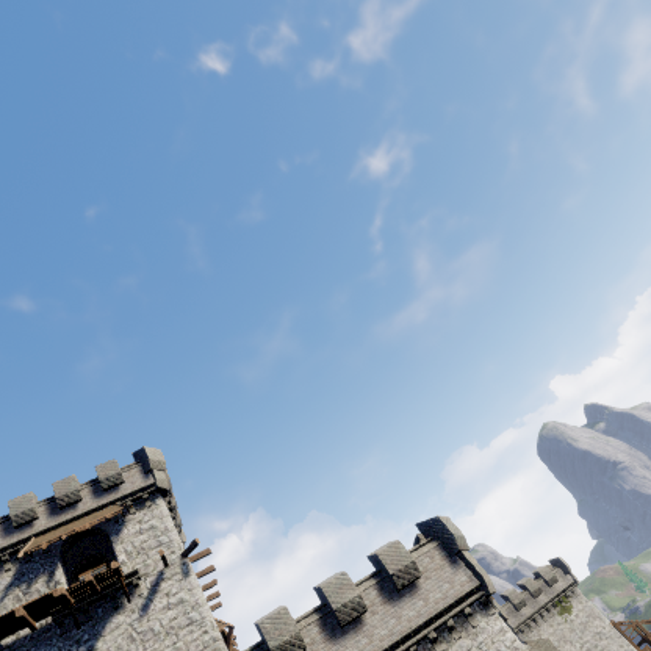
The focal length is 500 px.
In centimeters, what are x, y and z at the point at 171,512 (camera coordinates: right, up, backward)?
(-1056, -1307, -3281)

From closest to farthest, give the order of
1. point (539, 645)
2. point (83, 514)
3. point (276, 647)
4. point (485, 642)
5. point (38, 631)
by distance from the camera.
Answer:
point (276, 647)
point (485, 642)
point (38, 631)
point (539, 645)
point (83, 514)

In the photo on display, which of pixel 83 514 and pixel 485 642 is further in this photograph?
pixel 83 514

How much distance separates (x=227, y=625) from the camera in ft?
87.8

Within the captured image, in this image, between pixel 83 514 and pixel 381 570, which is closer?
pixel 381 570

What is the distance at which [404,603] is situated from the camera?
69.2 ft

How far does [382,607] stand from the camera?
20882 millimetres

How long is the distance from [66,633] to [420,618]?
18003 millimetres

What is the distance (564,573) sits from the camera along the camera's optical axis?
54.9 m

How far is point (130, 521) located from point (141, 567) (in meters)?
3.07

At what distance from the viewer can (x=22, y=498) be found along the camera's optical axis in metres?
28.8

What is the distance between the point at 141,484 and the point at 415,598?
18320 mm

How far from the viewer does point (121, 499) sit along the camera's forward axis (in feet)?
97.8

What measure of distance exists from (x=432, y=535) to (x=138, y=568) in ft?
54.2

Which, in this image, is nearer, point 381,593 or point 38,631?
point 381,593

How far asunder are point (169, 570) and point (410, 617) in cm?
1409

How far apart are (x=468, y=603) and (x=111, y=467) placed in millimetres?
22353

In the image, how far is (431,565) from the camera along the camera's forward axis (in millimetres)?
22508

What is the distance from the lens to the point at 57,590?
2375 cm

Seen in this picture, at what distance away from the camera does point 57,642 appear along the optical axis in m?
23.8

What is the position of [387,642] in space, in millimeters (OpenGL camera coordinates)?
(2514, -13311, -19831)

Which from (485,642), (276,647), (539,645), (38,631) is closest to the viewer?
(276,647)

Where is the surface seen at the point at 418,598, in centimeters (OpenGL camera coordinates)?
(405, -1225, -2130)
